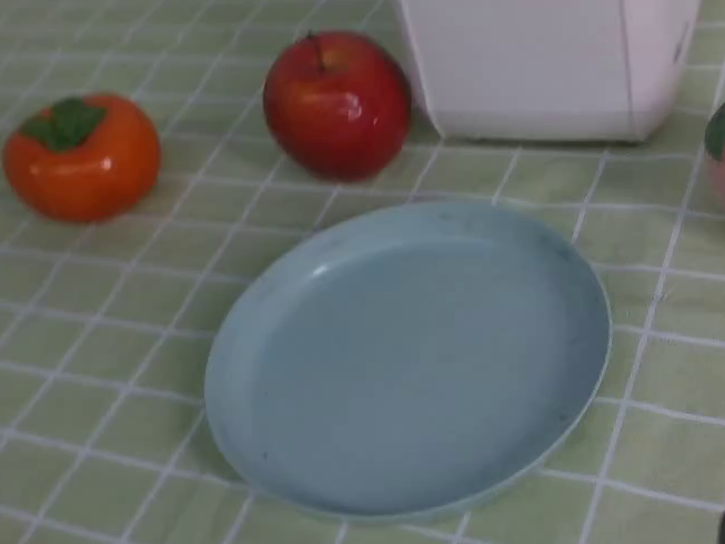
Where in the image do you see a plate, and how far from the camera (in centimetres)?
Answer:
(411, 363), 46.0 cm
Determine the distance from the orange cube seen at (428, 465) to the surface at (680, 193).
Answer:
not in the image
